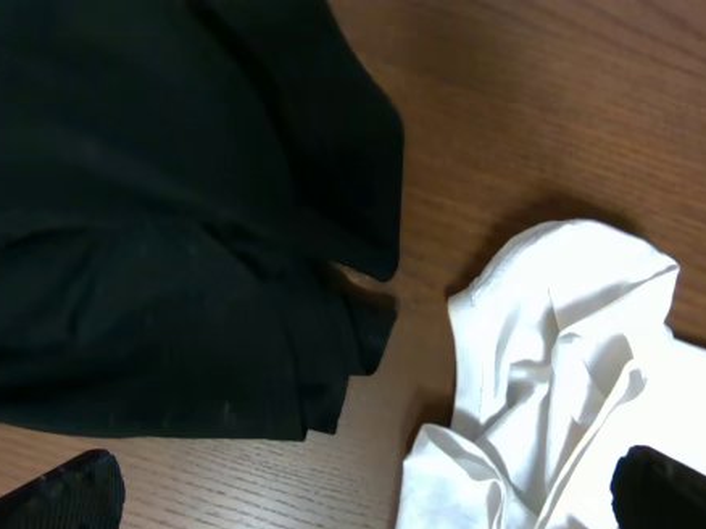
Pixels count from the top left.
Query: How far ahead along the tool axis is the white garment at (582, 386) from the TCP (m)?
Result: 0.171 meters
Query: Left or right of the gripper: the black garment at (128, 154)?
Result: Left
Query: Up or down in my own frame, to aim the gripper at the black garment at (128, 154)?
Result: Up
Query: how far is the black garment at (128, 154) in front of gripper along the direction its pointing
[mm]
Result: 177 millimeters
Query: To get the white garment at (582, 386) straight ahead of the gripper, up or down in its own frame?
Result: Down
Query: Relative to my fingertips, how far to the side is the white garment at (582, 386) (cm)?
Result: Right 12.1 centimeters
